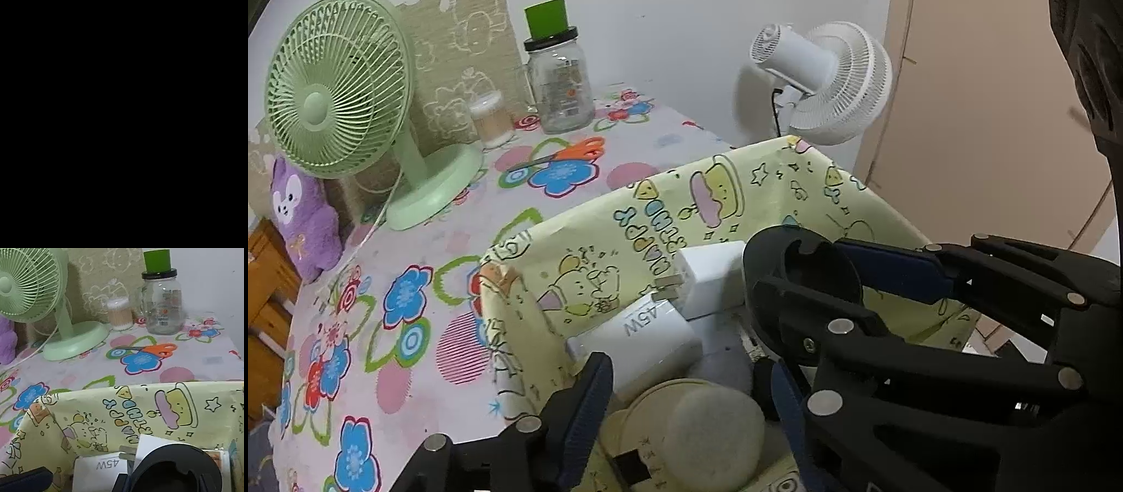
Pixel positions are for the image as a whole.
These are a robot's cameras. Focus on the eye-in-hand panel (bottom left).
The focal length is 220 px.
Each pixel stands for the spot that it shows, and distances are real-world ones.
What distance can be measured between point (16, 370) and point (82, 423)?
40.6 centimetres

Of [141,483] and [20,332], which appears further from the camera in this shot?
[20,332]

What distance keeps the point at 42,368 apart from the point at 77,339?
0.342 feet

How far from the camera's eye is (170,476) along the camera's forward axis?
11.1 cm

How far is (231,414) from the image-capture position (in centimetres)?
16.8

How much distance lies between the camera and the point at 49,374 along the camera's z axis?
454 mm

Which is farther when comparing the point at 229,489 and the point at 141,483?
the point at 229,489

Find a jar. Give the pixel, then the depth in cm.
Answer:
[164,301], 43.6 cm

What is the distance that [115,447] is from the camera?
21.3 centimetres

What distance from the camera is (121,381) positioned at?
1.188 feet

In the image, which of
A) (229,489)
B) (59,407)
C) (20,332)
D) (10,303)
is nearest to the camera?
(229,489)

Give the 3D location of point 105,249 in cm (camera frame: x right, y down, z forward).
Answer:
(-5.5, -31.5, 51.7)

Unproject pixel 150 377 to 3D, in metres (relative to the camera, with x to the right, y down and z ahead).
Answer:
(0.046, 0.013, 0.352)

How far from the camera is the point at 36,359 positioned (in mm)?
543

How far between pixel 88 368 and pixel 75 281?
0.949 ft

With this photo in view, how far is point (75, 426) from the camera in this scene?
0.684ft

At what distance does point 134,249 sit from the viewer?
51.0 centimetres

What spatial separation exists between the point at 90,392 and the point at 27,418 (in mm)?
62

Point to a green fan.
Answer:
(22,275)
